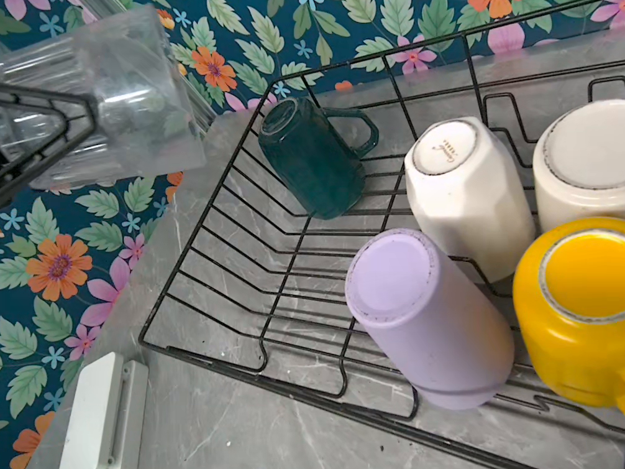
### Horizontal direction for moving the yellow mug at (601, 288) to the lilac tumbler? (left/right)
left

### Toward the lilac tumbler in the image: is the plain white mug at (609, 155) moved up or down?
down

### Going by the photo, to move the dark green mug at (315, 160) to where the plain white mug at (609, 155) is, would you go right or left?
right

### Is the lilac tumbler under 6.2 inches wide?
yes

